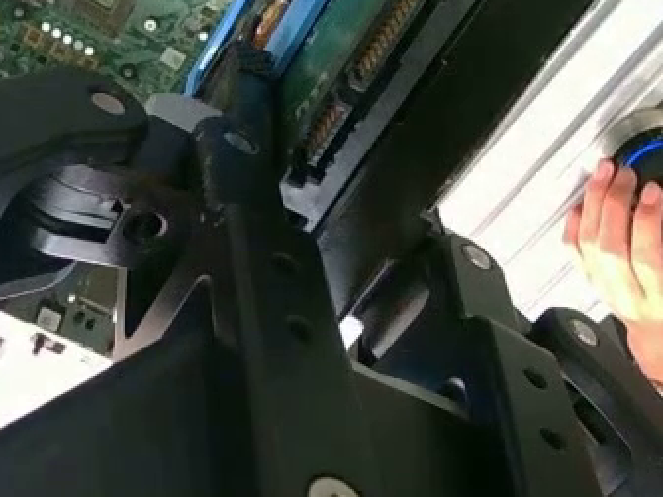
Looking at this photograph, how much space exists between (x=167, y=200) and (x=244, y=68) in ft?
0.14

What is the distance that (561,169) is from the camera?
56.2 cm

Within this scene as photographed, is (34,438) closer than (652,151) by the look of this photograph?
Yes

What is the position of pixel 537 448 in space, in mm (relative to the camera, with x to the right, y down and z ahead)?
(21, 20, 86)

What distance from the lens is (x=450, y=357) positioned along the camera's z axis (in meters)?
0.11

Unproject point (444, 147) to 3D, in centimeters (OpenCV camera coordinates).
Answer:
(1.7, -1.6, 12.3)

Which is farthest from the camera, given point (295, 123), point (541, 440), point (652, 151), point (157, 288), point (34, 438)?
point (652, 151)

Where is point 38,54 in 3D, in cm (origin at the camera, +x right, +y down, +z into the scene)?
(-18.3, -12.1, 46.9)

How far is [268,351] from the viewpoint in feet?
0.26

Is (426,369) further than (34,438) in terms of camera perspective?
Yes

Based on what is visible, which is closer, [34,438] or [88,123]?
[34,438]

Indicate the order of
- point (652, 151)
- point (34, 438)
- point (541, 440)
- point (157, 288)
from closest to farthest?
point (34, 438) → point (541, 440) → point (157, 288) → point (652, 151)

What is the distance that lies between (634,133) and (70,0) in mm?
371

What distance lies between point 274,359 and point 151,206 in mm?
41

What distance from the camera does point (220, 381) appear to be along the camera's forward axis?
0.257 ft

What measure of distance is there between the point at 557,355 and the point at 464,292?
0.02 meters

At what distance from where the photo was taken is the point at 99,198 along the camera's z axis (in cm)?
10.6

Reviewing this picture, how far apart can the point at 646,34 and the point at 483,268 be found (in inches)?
17.16

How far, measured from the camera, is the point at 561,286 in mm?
627

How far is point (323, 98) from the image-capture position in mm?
122

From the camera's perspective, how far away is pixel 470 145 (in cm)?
12.2

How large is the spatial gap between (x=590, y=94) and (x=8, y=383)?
51.9 centimetres

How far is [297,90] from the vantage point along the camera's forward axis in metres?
0.14
